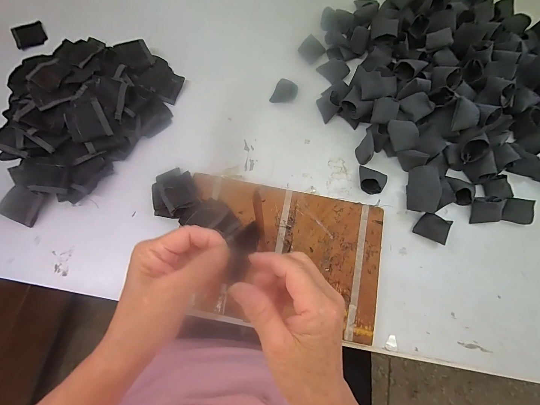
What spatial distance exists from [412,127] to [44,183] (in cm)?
50.3

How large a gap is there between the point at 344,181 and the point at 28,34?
0.585m

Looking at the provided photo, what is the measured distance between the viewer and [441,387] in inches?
38.28

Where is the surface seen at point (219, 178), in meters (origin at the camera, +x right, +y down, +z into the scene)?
(-0.072, -0.034, 0.373)

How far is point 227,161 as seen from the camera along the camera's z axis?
395 millimetres

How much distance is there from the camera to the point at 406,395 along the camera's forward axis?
970mm

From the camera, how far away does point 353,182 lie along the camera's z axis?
388 millimetres

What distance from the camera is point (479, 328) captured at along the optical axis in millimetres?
340

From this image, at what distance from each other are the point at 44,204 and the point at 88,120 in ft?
0.434

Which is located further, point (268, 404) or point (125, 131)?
point (125, 131)

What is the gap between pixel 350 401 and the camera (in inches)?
7.53

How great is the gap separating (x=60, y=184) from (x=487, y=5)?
0.704 metres

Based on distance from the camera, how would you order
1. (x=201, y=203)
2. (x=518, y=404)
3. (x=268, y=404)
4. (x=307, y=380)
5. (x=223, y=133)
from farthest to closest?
(x=518, y=404)
(x=223, y=133)
(x=201, y=203)
(x=268, y=404)
(x=307, y=380)

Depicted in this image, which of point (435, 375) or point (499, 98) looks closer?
point (499, 98)

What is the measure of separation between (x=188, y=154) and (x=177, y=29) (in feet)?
0.806

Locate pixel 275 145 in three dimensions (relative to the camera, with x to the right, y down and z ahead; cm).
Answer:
(0.8, -8.7, 40.4)

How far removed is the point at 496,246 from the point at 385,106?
0.252 meters

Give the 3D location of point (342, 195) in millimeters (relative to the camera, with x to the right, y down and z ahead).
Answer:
(107, -10, 385)

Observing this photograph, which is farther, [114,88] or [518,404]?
[518,404]

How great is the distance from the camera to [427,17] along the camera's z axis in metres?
0.418

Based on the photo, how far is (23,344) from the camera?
790mm

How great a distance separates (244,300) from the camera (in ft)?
0.611

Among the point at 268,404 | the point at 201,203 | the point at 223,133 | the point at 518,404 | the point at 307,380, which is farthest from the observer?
the point at 518,404
